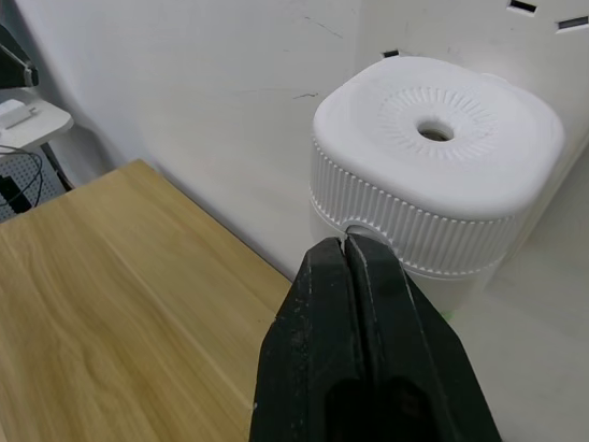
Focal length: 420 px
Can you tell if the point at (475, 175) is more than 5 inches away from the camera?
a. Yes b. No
b.
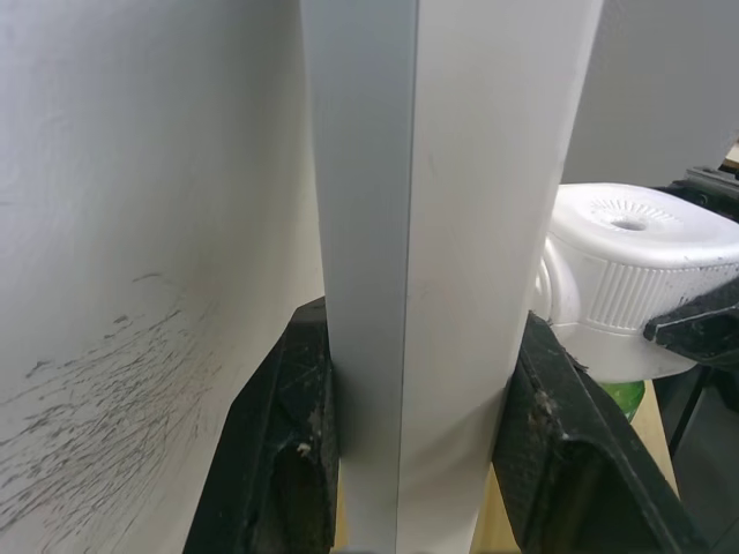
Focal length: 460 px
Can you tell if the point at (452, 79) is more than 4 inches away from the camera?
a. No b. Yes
a.
